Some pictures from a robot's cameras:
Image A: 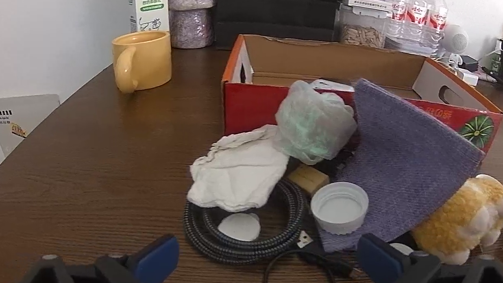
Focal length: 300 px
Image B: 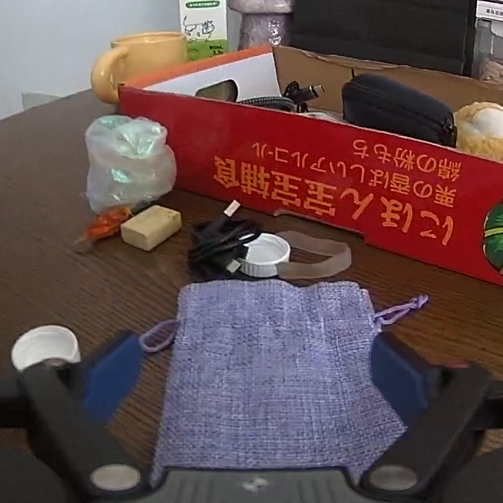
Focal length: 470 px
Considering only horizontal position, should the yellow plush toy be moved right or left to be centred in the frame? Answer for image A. Left.
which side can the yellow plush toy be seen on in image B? Right.
